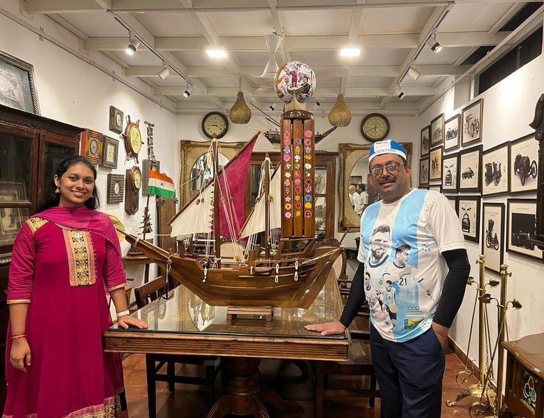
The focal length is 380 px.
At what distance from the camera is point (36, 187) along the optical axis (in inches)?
90.0

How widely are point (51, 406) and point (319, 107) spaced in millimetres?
4556

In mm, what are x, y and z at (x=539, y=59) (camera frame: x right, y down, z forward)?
(1614, -898, 2278)

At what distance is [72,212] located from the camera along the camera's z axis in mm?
1607

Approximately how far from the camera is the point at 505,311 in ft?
7.33

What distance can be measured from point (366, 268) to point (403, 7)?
6.48 ft

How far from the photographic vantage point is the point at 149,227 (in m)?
4.52

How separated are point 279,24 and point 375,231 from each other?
1.88 metres

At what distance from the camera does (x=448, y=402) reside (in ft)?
8.61

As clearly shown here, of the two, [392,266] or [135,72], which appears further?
[135,72]

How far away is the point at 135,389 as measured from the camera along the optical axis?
9.21 ft

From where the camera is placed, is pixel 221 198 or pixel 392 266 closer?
pixel 392 266

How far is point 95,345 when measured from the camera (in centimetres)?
158

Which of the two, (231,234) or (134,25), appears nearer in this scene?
(231,234)

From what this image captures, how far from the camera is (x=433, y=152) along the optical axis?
4471mm

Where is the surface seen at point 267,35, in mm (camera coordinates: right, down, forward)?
(-35, -1410, 3079)

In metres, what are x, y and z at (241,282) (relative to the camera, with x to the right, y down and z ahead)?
(-0.13, 0.33, 1.67)

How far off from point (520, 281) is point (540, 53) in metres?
1.52

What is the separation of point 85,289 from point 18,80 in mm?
1776

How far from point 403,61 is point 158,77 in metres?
2.69

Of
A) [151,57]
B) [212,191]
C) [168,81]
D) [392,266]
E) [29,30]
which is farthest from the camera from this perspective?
[168,81]

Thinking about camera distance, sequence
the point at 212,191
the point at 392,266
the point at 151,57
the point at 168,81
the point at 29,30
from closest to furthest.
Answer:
the point at 392,266 → the point at 212,191 → the point at 29,30 → the point at 151,57 → the point at 168,81

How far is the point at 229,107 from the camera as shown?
546cm
